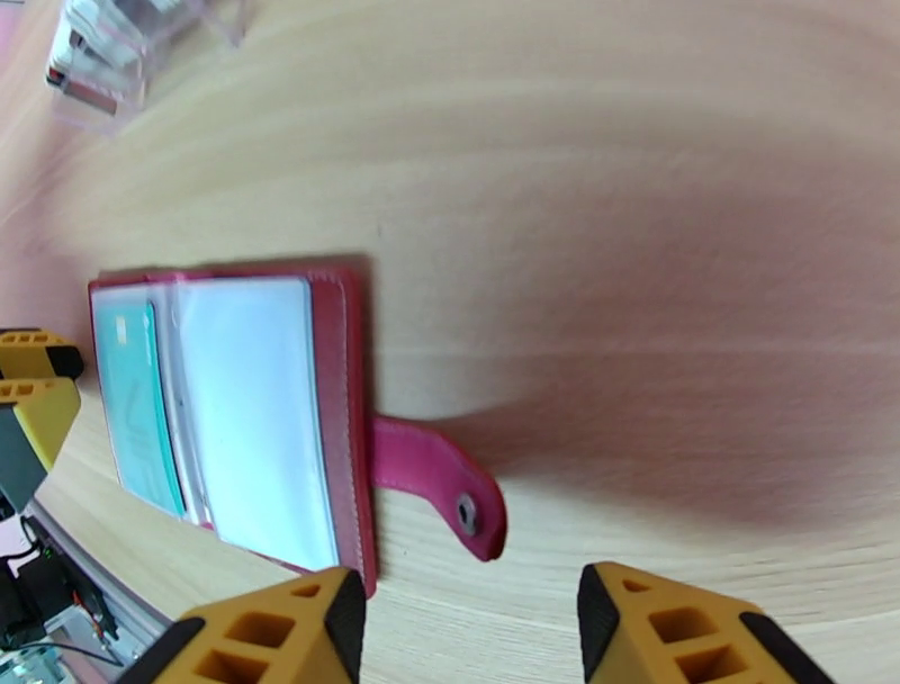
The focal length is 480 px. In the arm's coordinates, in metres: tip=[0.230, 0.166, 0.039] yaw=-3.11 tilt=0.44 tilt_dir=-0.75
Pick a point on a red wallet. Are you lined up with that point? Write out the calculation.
Red wallet: pixel (370, 450)
Where the gripper would land: (516, 513)
Gap right in the image: about -0.042 m
Gap up in the image: about 0.014 m
Image right, in the arm's axes = (cos(yaw), sin(yaw)) = (cos(-3.11), sin(-3.11)) = (-1.000, -0.032)
Image up, in the arm's axes = (-sin(yaw), cos(yaw)) = (0.032, -1.000)
Move = gap right * image right + gap up * image up = -0.042 * (-1.000, -0.032) + 0.014 * (0.032, -1.000) = (0.042, -0.013) m
Target = tip + move = (0.230, 0.166) + (0.042, -0.013) = (0.272, 0.153) m
Distance to move = sqrt(0.042^2 + (-0.013)^2) = 0.044 m
Lined up (within 0.02 m)? 0.044 >= 0.02, so no
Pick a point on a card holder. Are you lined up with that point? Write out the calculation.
Card holder: pixel (245, 431)
Where the gripper would land: (516, 513)
Gap right in the image: about -0.085 m
Gap up in the image: about 0.017 m
Image right, in the arm's axes = (cos(yaw), sin(yaw)) = (cos(-3.11), sin(-3.11)) = (-1.000, -0.032)
Image up, in the arm's axes = (-sin(yaw), cos(yaw)) = (0.032, -1.000)
Move = gap right * image right + gap up * image up = -0.085 * (-1.000, -0.032) + 0.017 * (0.032, -1.000) = (0.086, -0.014) m
Target = tip + move = (0.230, 0.166) + (0.086, -0.014) = (0.316, 0.152) m
Distance to move = sqrt(0.086^2 + (-0.014)^2) = 0.087 m
Lined up (within 0.02 m)? 0.087 >= 0.02, so no
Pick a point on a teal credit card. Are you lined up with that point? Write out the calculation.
Teal credit card: pixel (123, 326)
Where the gripper would land: (516, 513)
Gap right in the image: about -0.153 m
Gap up in the image: about 0.050 m
Image right, in the arm's axes = (cos(yaw), sin(yaw)) = (cos(-3.11), sin(-3.11)) = (-1.000, -0.032)
Image up, in the arm's axes = (-sin(yaw), cos(yaw)) = (0.032, -1.000)
Move = gap right * image right + gap up * image up = -0.153 * (-1.000, -0.032) + 0.050 * (0.032, -1.000) = (0.155, -0.045) m
Target = tip + move = (0.230, 0.166) + (0.155, -0.045) = (0.385, 0.121) m
Distance to move = sqrt(0.155^2 + (-0.045)^2) = 0.161 m
Lined up (within 0.02 m)? 0.161 >= 0.02, so no
